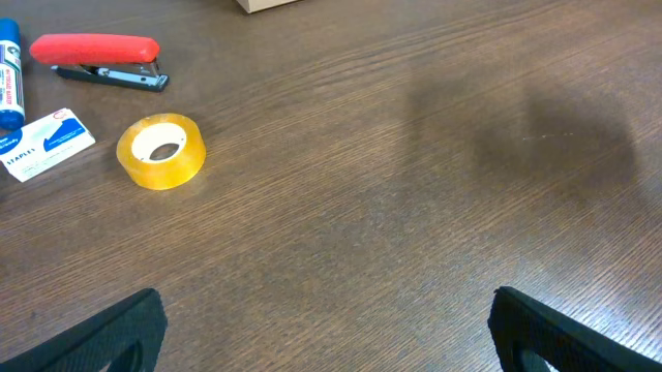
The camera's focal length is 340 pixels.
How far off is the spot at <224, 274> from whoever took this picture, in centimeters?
That's 20.2 cm.
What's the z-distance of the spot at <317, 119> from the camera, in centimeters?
It's roughly 27.7 cm from the lens.
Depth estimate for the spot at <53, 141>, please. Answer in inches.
Roughly 9.0 in from the viewpoint.
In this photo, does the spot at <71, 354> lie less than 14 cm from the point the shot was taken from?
Yes
